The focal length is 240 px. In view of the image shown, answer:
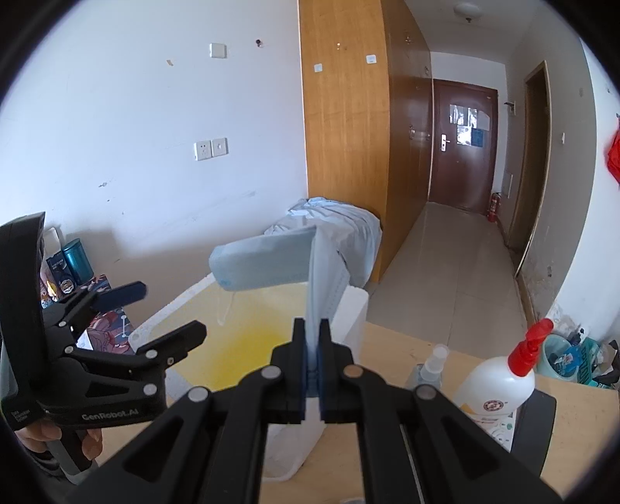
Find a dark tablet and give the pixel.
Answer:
(539, 427)

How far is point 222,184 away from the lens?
1073mm

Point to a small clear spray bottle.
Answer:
(430, 368)

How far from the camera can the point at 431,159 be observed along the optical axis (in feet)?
10.210

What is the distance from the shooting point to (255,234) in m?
1.371

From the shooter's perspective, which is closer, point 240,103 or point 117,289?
point 117,289

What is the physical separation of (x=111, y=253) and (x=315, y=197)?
1.367m

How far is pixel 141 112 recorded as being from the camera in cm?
60.3

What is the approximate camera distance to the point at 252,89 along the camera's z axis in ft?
3.262

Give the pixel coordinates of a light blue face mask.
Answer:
(271,264)

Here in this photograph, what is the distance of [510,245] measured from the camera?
2050 millimetres

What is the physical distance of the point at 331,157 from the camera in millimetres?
1465

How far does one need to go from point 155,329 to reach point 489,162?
4.017 metres

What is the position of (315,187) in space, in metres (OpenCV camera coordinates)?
(0.034, -0.552, 1.646)

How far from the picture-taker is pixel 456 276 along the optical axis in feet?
5.709

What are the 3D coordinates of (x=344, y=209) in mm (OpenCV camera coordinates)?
(216, -346, 1484)

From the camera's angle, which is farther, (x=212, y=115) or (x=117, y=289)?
(x=212, y=115)

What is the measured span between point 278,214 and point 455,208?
309.3 centimetres

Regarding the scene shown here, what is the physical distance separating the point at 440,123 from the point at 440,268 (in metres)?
2.481

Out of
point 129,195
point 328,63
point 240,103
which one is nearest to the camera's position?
point 129,195
